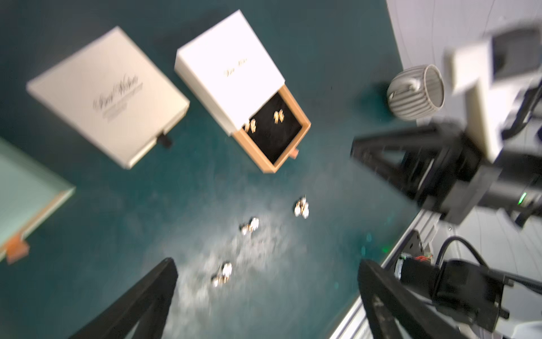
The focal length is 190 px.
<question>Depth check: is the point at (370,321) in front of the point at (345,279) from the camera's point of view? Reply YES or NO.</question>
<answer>YES</answer>
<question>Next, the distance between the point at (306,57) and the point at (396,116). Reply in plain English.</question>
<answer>The distance separating the point at (306,57) and the point at (396,116) is roughly 24.8 cm.</answer>
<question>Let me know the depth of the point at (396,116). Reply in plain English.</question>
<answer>Relative to the camera, the point at (396,116) sits at a depth of 41.4 cm.</answer>
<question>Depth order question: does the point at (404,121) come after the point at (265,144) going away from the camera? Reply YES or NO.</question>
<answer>YES</answer>
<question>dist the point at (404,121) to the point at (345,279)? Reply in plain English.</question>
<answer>Taking depth into account, the point at (404,121) and the point at (345,279) are 37.0 cm apart.</answer>
